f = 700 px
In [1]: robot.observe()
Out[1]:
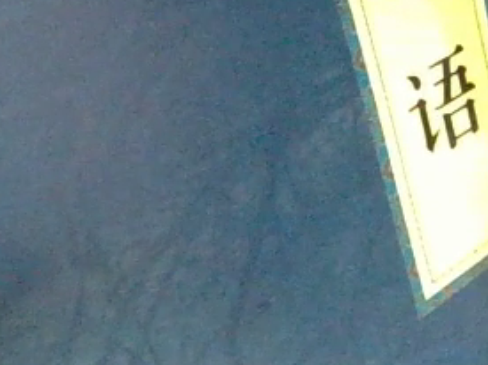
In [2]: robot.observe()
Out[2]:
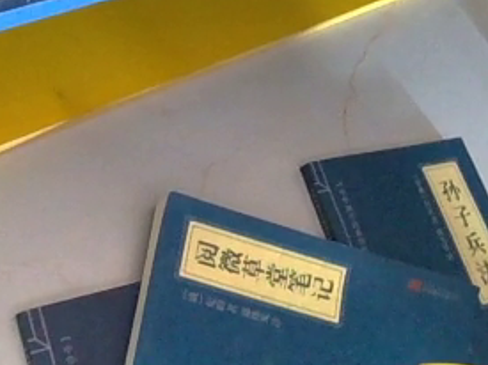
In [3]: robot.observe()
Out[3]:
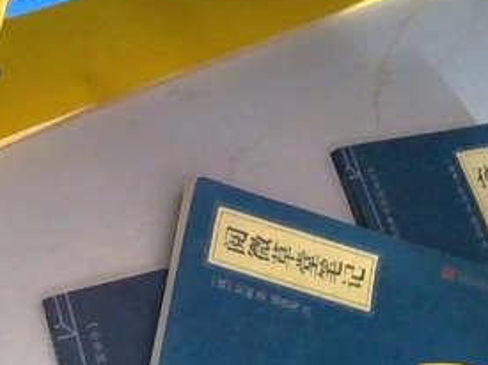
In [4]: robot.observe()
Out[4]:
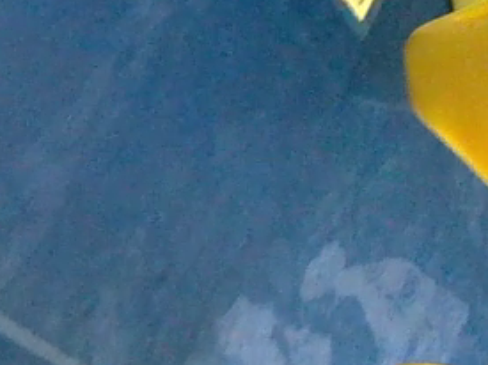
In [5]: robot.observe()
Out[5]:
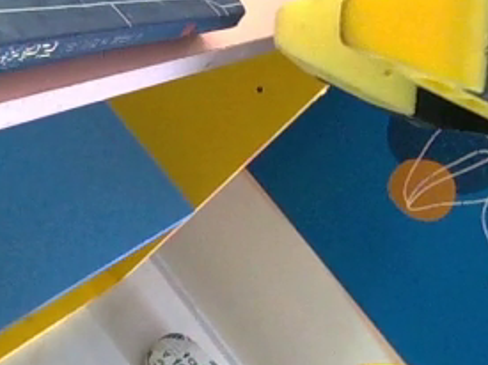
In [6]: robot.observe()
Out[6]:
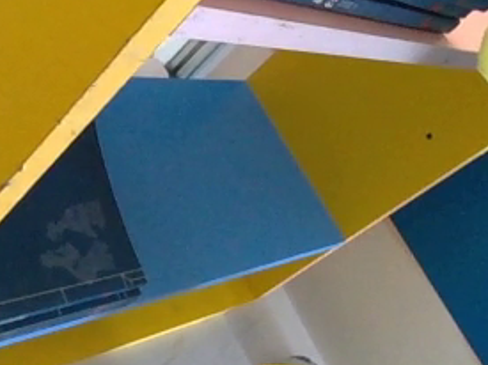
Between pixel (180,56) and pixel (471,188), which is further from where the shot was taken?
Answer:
Pixel (180,56).
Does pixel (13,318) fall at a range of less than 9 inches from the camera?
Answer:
No.
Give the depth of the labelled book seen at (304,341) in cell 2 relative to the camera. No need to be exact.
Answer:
Roughly 15 inches.
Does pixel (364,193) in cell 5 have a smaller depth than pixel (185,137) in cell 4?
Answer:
No.
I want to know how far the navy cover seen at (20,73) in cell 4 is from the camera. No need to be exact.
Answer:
Roughly 4 inches.
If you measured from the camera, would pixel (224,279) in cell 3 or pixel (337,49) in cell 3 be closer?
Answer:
Pixel (224,279) in cell 3.
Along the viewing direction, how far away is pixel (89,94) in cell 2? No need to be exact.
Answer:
Roughly 15 inches.
